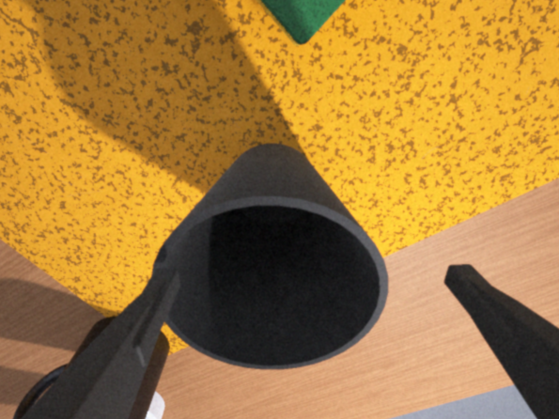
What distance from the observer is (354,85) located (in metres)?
0.16

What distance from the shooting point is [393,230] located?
20.7cm

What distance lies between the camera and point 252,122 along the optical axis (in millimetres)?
168

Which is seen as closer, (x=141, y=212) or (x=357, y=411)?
(x=141, y=212)

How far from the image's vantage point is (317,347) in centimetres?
12.5

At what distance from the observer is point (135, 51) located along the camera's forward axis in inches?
5.84

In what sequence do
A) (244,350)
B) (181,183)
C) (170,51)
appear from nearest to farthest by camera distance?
(244,350) < (170,51) < (181,183)

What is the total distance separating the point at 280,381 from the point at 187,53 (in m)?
0.31

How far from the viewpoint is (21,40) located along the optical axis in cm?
14.5

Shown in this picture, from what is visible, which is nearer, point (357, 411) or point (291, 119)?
point (291, 119)

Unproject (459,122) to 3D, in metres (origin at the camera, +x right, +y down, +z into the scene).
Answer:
(0.106, -0.051, 0.170)

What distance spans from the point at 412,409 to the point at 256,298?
30.5cm

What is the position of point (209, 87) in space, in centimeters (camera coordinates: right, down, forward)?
(-4.0, -6.9, 15.8)

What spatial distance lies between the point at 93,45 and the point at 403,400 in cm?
42.0

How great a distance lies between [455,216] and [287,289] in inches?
5.25

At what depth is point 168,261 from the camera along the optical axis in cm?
10.2

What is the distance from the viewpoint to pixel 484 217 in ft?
0.68
